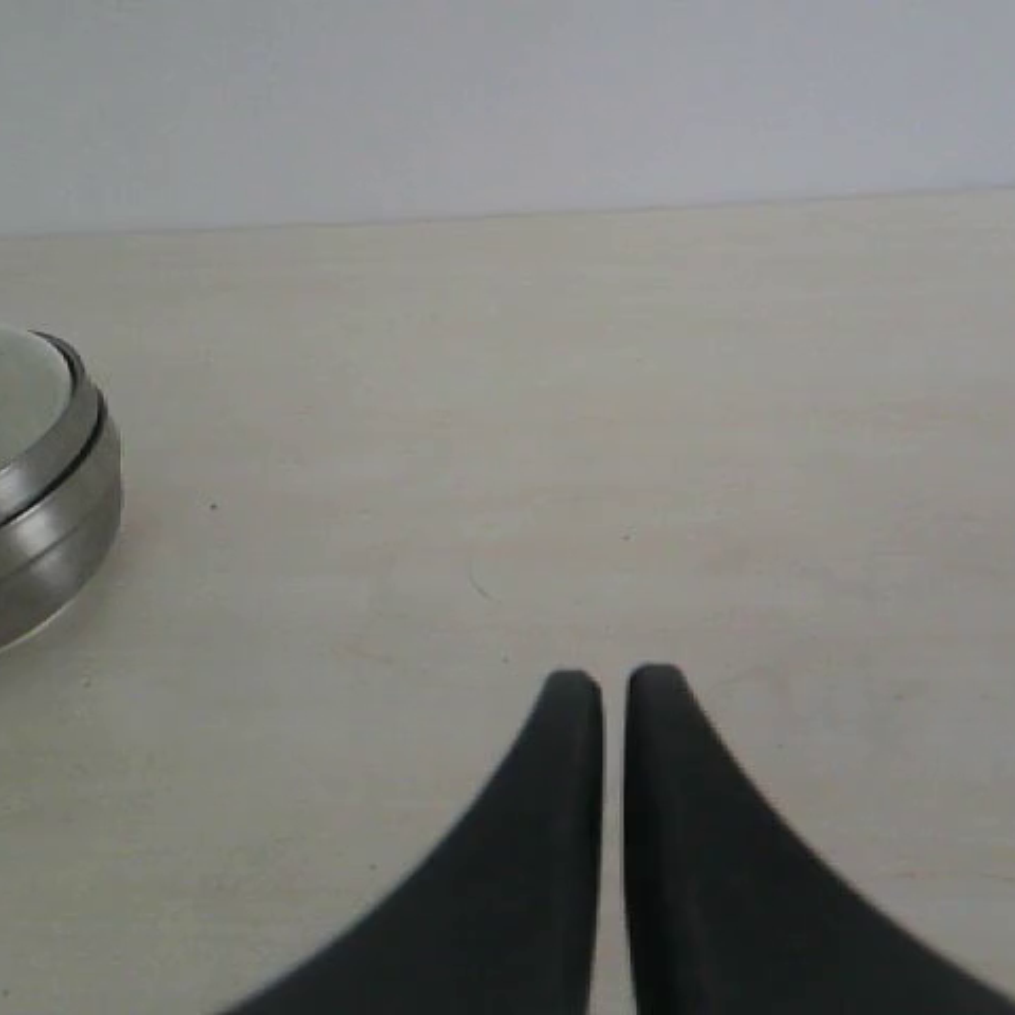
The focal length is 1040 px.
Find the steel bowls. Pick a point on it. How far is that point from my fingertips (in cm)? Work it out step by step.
Where the fingertips would meet: pixel (611, 741), depth ≈ 12.0 cm
Steel bowls: pixel (28, 540), depth ≈ 35.8 cm
Ahead = object depth - fingertip depth = 35.8 - 12.0 = 23.8 cm
Right of the fingertips ≈ -19.9 cm
Down from the fingertips ≈ -0.6 cm
Total distance = √(ahead² + right² + down²) = √(23.8² + (-19.9)² + (-0.6)²) = 31.0 cm
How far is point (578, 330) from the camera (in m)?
0.546
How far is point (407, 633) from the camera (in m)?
0.377
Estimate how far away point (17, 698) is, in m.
0.369
